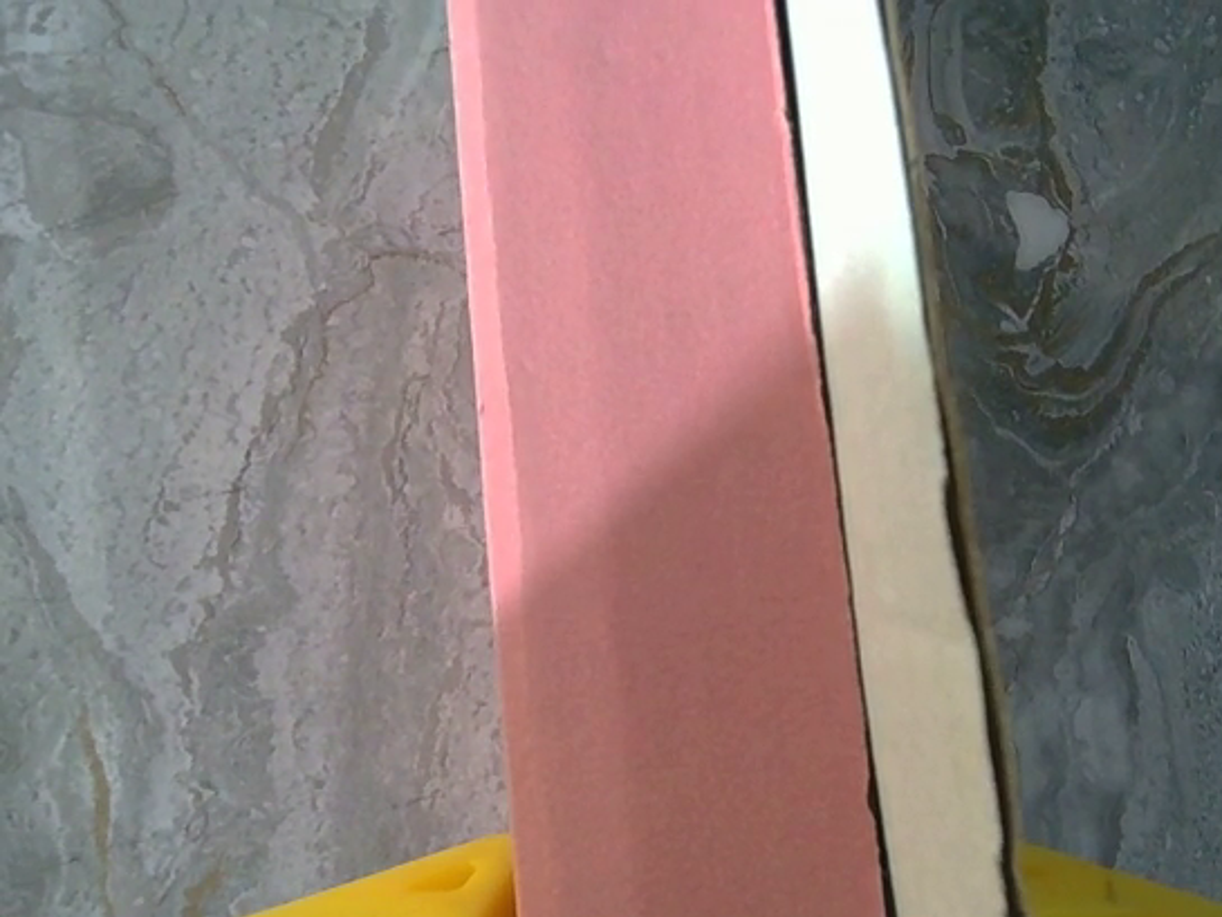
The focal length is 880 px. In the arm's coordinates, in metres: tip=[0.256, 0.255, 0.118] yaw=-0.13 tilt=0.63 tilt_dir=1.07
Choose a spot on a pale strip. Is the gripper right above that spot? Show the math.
Pale strip: pixel (886, 563)
Spot straight below the gripper: (730, 870)
Offset right in the picture ≈ 0.002 m
Offset up in the picture ≈ 0.029 m
Picture right, in the arm's axes = (cos(yaw), sin(yaw)) = (cos(-0.13), sin(-0.13)) = (0.992, -0.130)
Picture up, in the arm's axes = (-sin(yaw), cos(yaw)) = (0.130, 0.992)
Move = offset right · picture right + offset up · picture up = 0.002 · (0.992, -0.130) + 0.029 · (0.130, 0.992) = (0.006, 0.029) m
Target = tip + move = (0.256, 0.255) + (0.006, 0.029) = (0.262, 0.284) m
Distance to move = √(0.006² + 0.029²) = 0.030 m
Lined up (within 0.02 m)? 0.030 ≥ 0.02, so no
